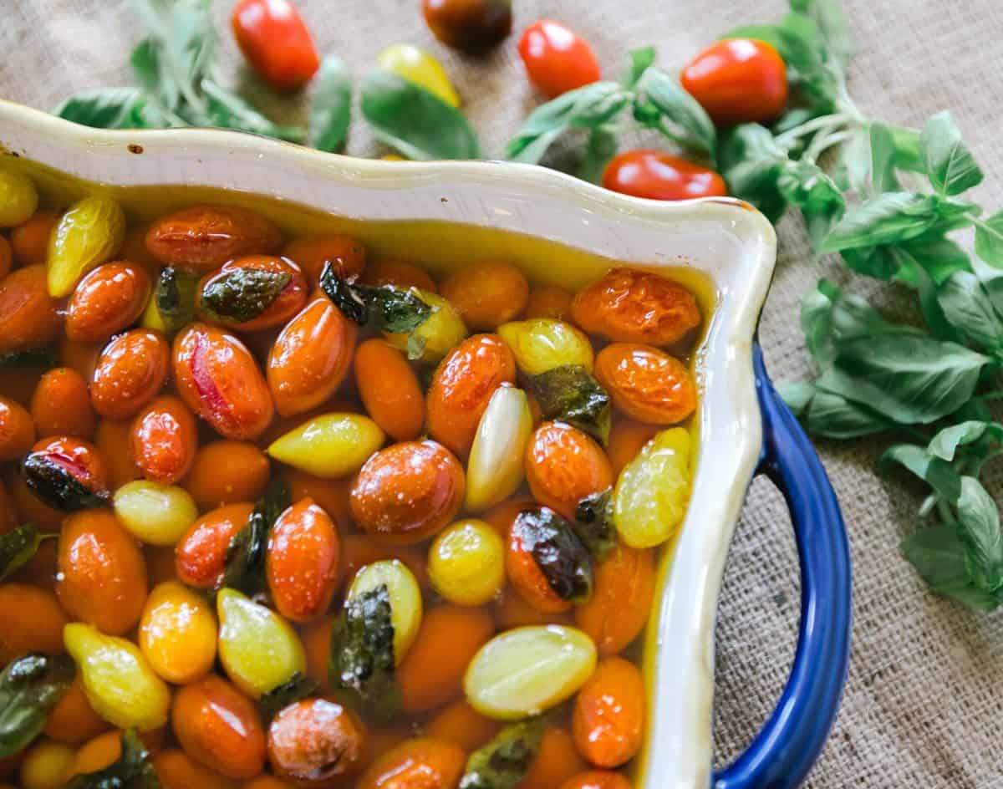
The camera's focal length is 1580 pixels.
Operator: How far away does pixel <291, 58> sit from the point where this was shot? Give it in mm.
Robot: 472
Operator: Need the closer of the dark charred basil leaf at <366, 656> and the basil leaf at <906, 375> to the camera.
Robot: dark charred basil leaf
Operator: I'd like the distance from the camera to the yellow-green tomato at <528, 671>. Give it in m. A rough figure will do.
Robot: 0.37
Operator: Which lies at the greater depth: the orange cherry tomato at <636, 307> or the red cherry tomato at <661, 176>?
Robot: red cherry tomato
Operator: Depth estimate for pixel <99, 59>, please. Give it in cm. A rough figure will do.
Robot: 49
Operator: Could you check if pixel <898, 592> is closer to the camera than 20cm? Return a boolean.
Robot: false
